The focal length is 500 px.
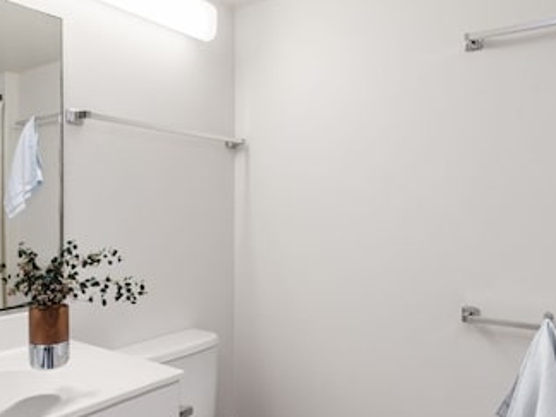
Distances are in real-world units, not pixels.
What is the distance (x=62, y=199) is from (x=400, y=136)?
1.21m

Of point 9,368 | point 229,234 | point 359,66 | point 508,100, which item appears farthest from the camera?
point 229,234

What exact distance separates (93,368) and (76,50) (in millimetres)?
1041

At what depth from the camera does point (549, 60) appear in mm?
1558

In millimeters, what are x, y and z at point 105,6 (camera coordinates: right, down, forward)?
(-610, -718, 1788)

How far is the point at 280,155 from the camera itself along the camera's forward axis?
85.1 inches

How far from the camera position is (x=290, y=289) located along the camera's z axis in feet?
7.02

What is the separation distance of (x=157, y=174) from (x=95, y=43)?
0.51 m

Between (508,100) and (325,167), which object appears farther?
(325,167)

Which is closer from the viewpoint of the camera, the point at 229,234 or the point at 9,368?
the point at 9,368

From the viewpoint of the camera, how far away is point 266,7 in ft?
7.24

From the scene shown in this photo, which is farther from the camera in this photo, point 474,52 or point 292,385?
point 292,385

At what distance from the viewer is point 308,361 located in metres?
2.09

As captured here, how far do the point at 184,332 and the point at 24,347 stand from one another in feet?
2.09

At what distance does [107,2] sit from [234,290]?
1.30 meters

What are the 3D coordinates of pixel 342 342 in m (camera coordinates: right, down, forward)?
(0.26, 0.54, 2.00)

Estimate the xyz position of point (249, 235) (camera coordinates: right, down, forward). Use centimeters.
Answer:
(-13, 13, 227)

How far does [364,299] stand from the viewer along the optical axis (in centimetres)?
194

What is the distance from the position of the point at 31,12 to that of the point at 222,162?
37.1 inches

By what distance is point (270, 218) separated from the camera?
220 centimetres

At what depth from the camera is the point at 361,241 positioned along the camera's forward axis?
1944 mm

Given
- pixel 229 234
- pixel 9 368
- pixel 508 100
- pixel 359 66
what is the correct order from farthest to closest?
pixel 229 234
pixel 359 66
pixel 508 100
pixel 9 368

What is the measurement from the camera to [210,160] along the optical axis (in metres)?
2.20
